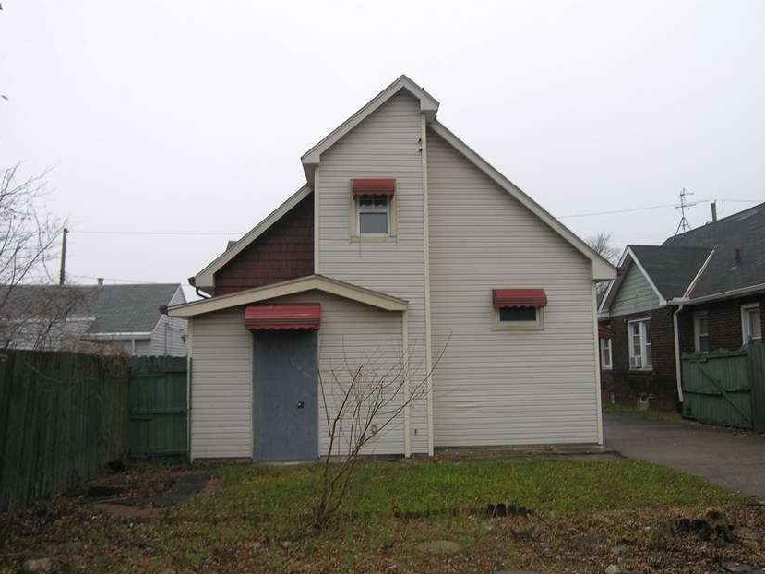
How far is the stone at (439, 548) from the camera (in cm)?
554.7
